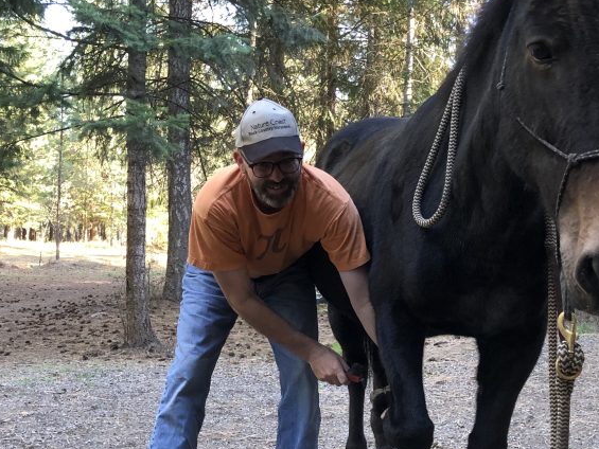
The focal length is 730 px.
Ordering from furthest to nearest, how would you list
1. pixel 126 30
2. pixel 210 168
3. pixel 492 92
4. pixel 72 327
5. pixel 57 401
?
pixel 210 168 > pixel 72 327 > pixel 126 30 > pixel 57 401 > pixel 492 92

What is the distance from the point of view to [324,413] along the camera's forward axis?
19.7 ft

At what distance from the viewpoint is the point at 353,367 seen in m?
4.08

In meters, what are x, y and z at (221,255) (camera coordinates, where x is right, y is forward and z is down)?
(-0.33, 3.03, 0.13)

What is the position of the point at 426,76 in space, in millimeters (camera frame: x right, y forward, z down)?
(2635, 14952, -3072)

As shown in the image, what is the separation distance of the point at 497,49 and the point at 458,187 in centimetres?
53

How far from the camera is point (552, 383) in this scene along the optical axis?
2.38 metres

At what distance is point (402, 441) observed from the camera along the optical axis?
2793 millimetres

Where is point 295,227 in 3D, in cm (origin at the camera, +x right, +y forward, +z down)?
(-2, 318, 1)

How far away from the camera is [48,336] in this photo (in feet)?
35.2

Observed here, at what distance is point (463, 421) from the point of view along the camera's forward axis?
580cm

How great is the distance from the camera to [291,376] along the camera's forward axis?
3396mm

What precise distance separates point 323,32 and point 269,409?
9885mm

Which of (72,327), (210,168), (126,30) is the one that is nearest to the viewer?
(126,30)

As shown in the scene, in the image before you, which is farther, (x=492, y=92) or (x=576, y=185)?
(x=492, y=92)

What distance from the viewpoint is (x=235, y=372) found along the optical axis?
26.2 feet

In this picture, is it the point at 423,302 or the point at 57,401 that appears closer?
the point at 423,302

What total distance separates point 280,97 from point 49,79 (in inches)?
205

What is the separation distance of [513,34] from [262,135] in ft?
3.50

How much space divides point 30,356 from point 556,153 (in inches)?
334

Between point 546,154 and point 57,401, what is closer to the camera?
point 546,154

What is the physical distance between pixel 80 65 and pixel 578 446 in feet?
23.7

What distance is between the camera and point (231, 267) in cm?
306
